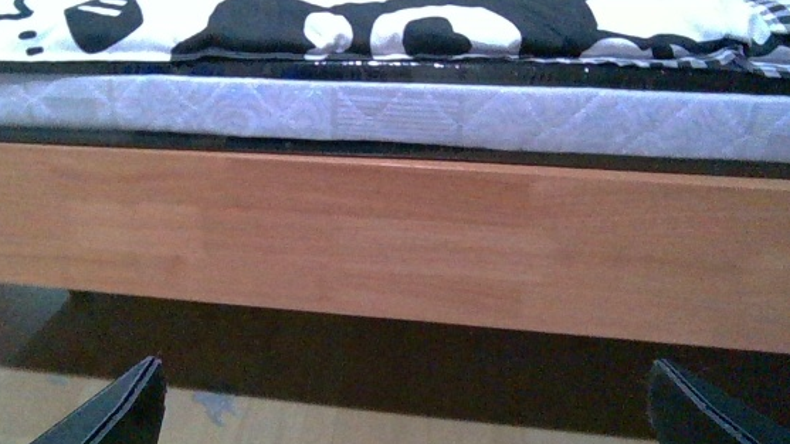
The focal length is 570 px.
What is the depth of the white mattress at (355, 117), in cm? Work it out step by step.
Actual size ≈ 4.9 cm
Endpoints: (355, 139), (357, 82)
Size in pixels = √((357 - 355)² + (139 - 82)²) = 57 px
Depth = focal length · actual size / size in pixels = 570 · 4.9 / 57 = 49.0 cm
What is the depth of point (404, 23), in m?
0.490
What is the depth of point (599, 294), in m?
0.531
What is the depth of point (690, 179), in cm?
47.2
